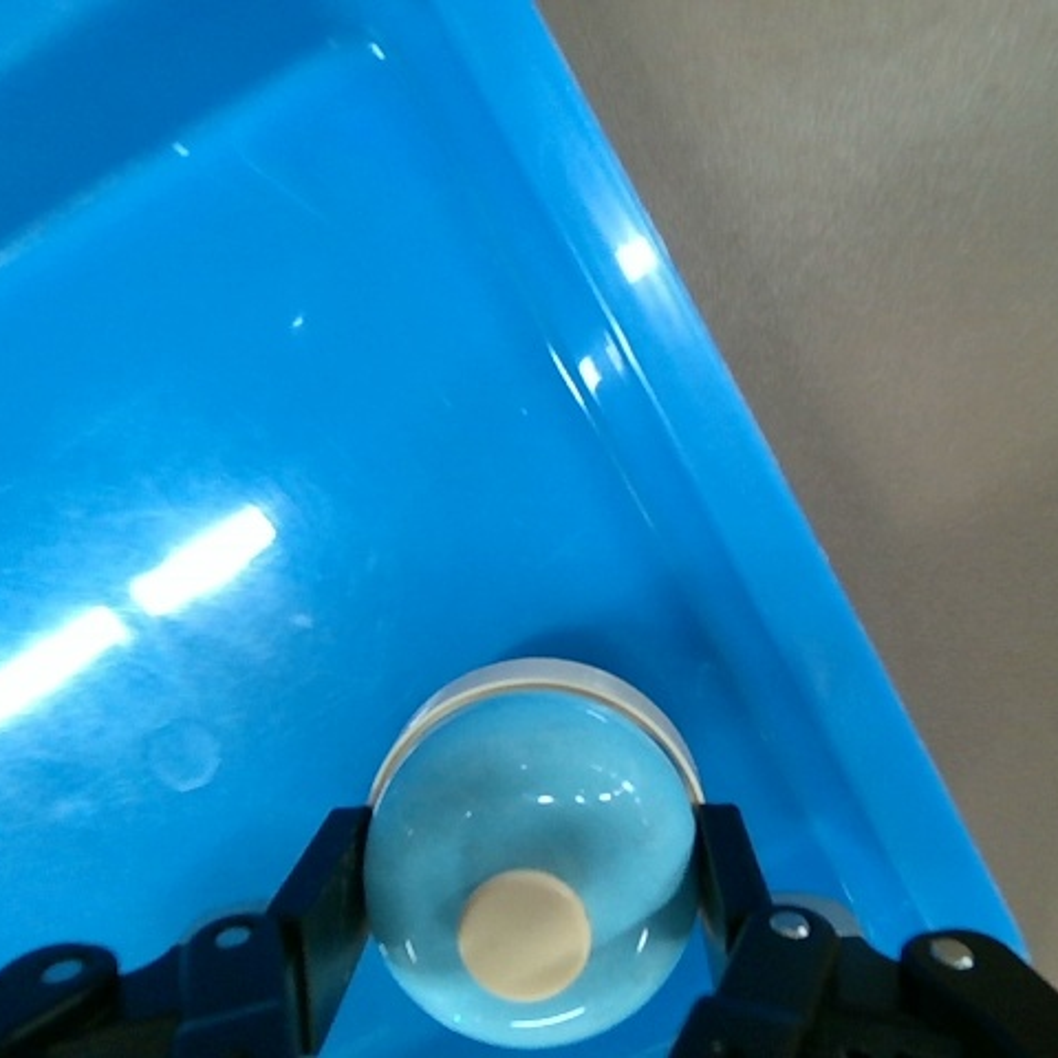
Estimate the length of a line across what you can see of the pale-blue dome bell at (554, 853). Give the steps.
Actual span ≈ 5.3 cm
Edge pixels: (367, 849), (693, 856)
Span in the image = √((693 − 367)² + (856 − 849)²) = 326 px
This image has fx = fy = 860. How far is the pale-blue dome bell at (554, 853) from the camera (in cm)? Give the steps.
Depth = focal length × actual span ÷ span in the image = 860 × 5.3 ÷ 326 = 14.0 cm
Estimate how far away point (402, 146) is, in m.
0.166
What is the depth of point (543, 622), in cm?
17.6
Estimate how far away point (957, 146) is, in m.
0.164
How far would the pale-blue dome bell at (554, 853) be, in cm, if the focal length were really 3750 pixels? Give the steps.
Depth = focal length × actual span ÷ span in the image = 3750 × 5.3 ÷ 326 = 61.0 cm
